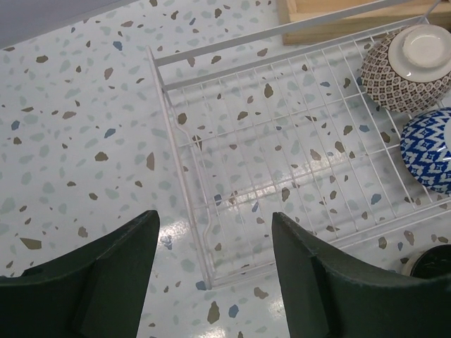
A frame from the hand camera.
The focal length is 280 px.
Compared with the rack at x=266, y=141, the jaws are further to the left in the image.
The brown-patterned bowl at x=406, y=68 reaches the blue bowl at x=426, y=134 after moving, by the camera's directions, 29 mm right, 76 mm down and 7 mm forward.
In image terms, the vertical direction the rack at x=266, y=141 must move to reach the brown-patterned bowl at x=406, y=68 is up.
